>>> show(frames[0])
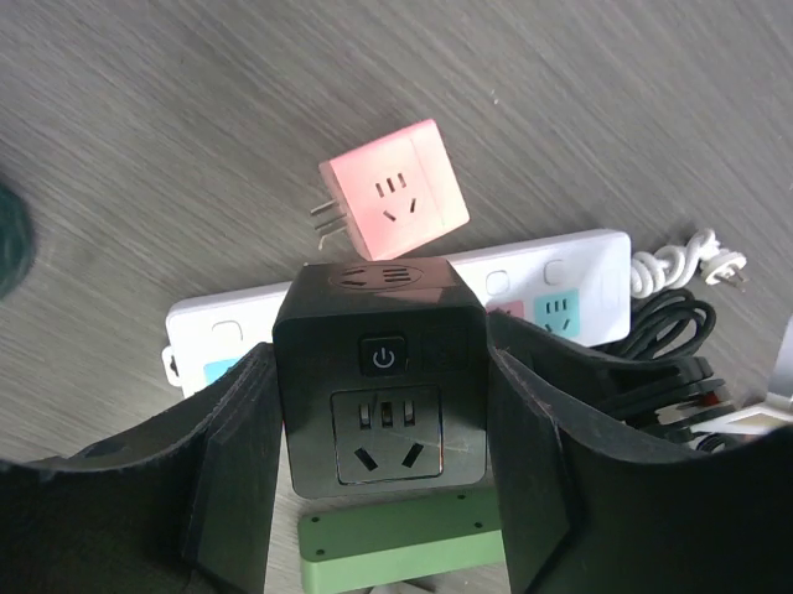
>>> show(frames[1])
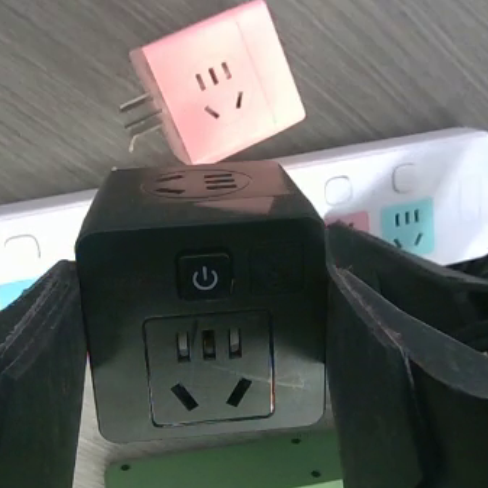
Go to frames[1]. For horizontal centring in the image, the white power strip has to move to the left.
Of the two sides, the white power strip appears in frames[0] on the right.
